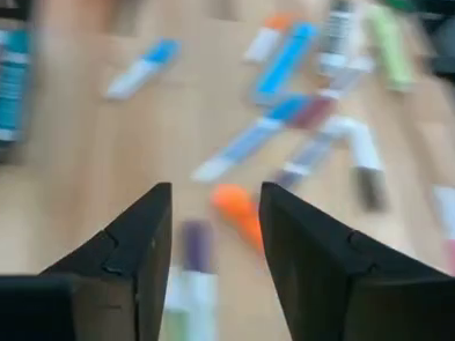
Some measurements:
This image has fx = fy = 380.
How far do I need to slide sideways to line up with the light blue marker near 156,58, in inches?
1.4 in to the left.
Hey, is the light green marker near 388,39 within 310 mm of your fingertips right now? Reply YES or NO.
NO.
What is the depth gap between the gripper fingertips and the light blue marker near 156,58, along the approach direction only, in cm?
24.8 cm.
